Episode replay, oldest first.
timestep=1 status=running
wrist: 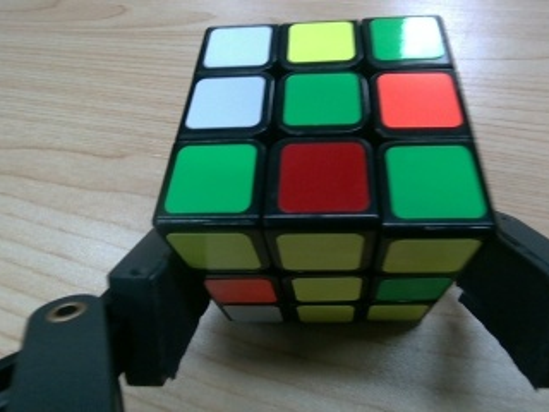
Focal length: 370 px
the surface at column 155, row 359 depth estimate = 7 centimeters
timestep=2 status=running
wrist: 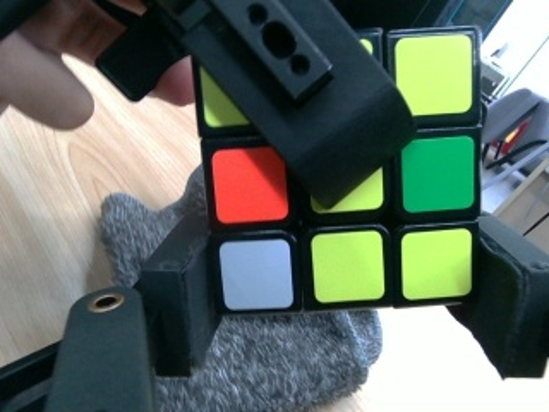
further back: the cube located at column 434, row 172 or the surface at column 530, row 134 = the surface at column 530, row 134
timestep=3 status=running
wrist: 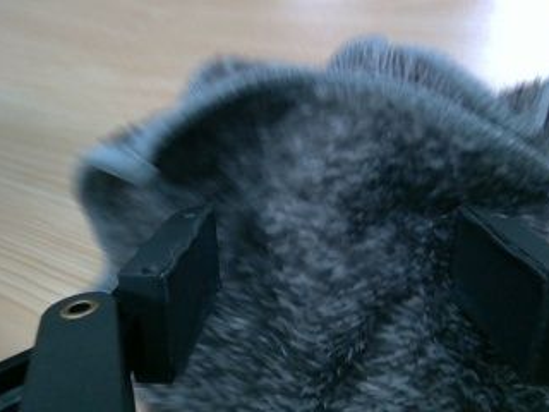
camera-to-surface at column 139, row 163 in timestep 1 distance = 15 centimeters
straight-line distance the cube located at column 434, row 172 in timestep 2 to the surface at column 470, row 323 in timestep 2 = 4 centimeters
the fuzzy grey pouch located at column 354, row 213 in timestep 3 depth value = 10 centimeters
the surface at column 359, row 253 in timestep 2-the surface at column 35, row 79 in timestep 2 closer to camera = the surface at column 359, row 253 in timestep 2
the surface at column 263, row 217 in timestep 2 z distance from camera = 8 centimeters
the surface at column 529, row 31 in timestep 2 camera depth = 355 centimeters
